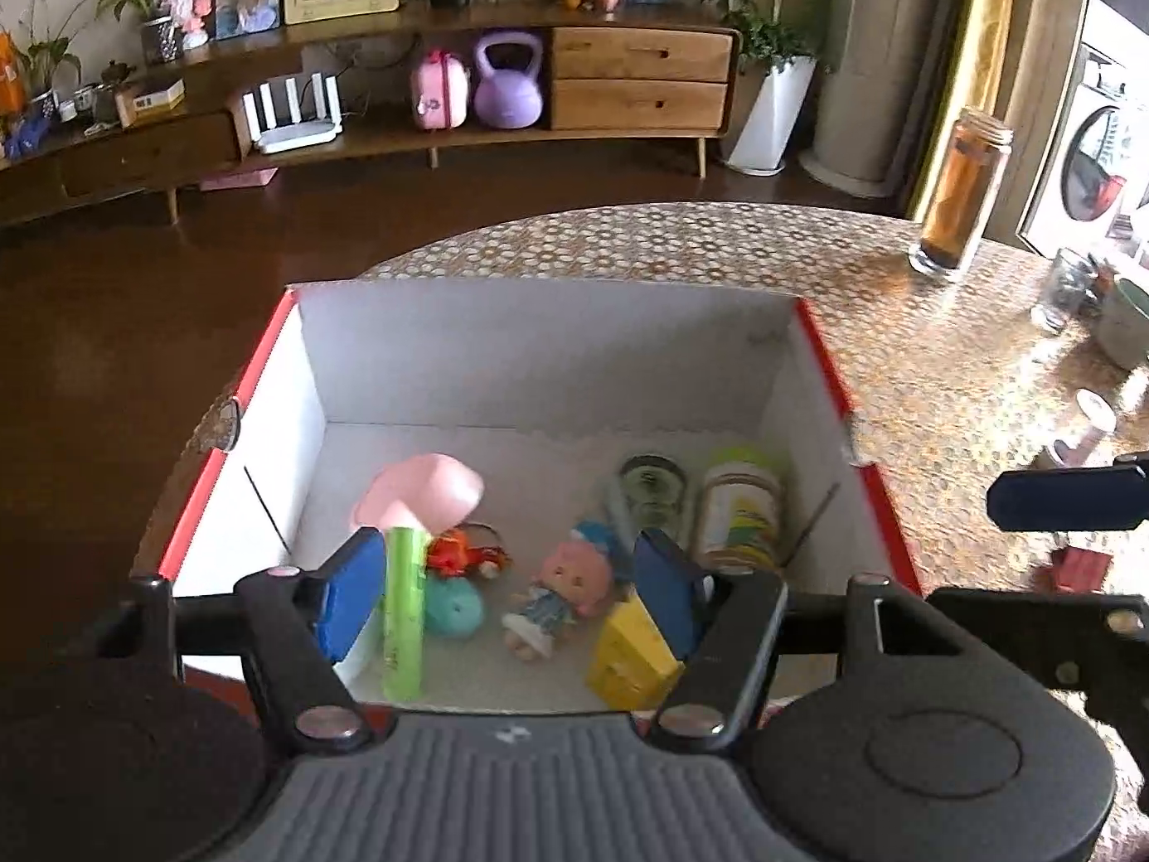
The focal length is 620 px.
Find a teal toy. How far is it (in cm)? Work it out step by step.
Position in the image: (455, 607)
Edge pixels: (425, 605), (484, 609)
Apparent size = √((484 − 425)² + (609 − 605)²) = 59 px
Real size ≈ 2.8 cm
Distance from the camera = focal length × real size ÷ apparent size = 620 × 2.8 ÷ 59 = 29.4 cm
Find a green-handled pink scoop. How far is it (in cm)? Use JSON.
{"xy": [423, 496], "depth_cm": 29.5}
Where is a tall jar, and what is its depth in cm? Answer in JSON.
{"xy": [957, 215], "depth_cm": 46.8}
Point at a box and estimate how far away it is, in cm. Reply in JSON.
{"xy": [538, 383], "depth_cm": 35.6}
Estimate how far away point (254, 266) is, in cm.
144.3
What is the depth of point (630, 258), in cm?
52.5
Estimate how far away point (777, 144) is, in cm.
166.4
